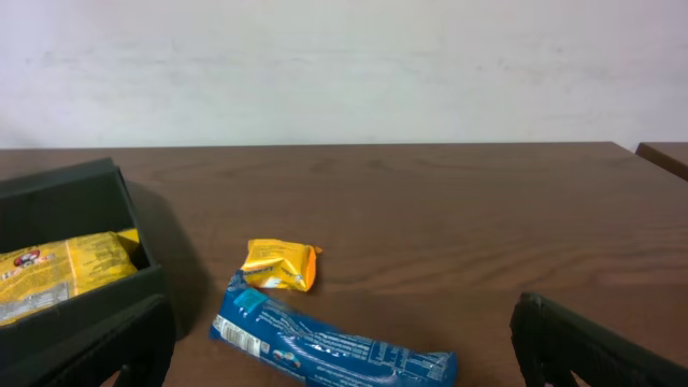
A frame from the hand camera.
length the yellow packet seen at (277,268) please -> 6.2 cm.
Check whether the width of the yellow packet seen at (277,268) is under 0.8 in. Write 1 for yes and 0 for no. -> 0
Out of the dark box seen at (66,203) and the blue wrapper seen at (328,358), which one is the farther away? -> The dark box is farther.
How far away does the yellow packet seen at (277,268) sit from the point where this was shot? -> About 31.1 cm from the camera.
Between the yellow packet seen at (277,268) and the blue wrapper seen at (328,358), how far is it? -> My estimate is 10.6 cm.
